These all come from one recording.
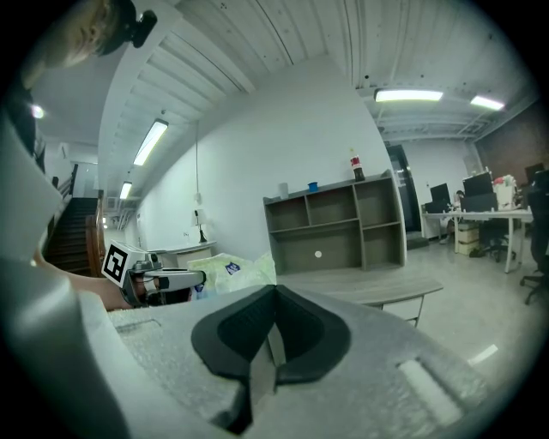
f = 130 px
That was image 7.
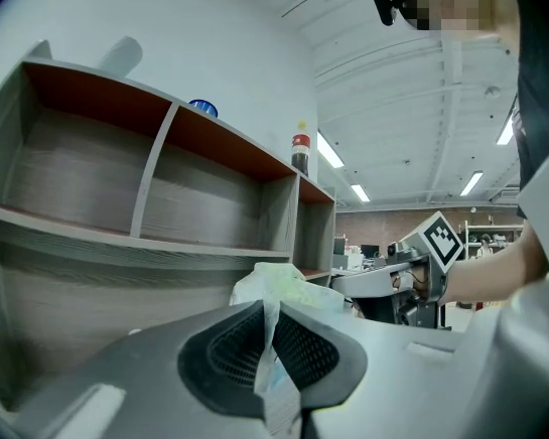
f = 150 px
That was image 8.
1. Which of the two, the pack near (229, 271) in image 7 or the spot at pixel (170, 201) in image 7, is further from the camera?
The spot at pixel (170, 201) in image 7.
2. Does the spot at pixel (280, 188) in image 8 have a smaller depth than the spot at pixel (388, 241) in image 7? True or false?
True.
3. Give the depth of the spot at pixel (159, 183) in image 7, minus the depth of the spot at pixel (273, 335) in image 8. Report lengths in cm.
200.9 cm.
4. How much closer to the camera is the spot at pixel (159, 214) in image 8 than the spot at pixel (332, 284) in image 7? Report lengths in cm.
38.9 cm.
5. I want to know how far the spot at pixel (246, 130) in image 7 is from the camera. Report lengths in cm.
118.3 cm.
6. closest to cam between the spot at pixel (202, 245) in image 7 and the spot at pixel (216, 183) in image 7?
The spot at pixel (202, 245) in image 7.
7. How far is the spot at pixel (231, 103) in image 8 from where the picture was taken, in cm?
39.5 cm.
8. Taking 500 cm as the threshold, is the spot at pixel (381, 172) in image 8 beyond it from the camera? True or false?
False.
